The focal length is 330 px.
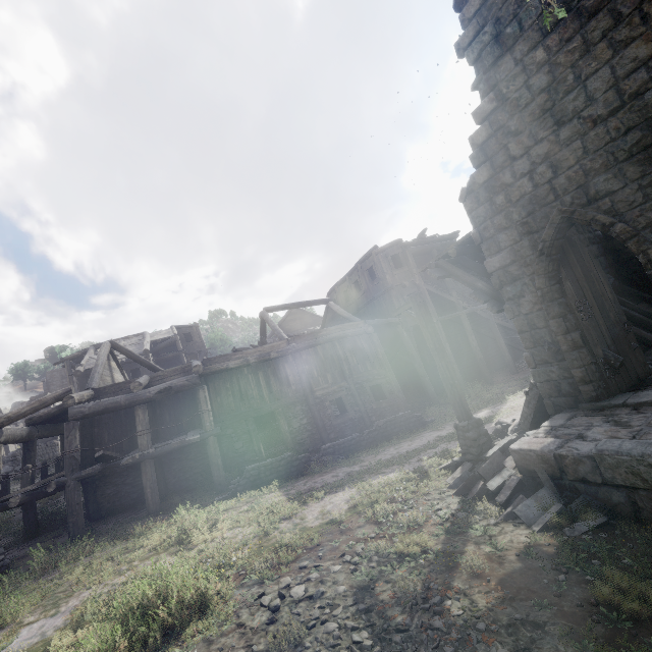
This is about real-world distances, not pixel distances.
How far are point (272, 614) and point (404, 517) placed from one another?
2976 mm

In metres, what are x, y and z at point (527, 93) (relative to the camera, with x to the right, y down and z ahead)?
(4.19, -4.85, 6.79)

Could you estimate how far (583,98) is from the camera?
239 inches

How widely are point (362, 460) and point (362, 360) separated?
7589 millimetres

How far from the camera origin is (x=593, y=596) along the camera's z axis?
376 centimetres

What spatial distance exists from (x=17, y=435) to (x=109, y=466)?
390 cm

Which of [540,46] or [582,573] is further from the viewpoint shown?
[540,46]

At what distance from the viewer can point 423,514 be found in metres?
6.66

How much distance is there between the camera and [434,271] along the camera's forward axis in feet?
32.7

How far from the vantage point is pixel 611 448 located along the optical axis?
501 centimetres

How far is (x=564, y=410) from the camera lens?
748cm

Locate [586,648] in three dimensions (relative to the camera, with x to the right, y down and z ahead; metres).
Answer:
(2.53, 3.13, 3.16)

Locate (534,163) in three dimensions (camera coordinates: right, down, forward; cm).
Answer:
(446, -348, 698)

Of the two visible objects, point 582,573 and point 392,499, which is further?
point 392,499

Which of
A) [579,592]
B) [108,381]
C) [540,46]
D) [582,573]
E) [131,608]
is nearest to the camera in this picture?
[579,592]

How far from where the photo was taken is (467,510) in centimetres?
631

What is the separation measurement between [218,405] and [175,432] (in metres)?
2.07

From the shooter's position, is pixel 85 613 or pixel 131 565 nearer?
pixel 85 613

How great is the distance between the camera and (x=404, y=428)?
14445 mm

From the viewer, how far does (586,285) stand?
745 cm

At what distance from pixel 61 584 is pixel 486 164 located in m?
13.8

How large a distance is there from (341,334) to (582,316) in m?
12.0

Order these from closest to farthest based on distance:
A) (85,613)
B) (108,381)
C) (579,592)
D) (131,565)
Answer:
(579,592) < (85,613) < (131,565) < (108,381)
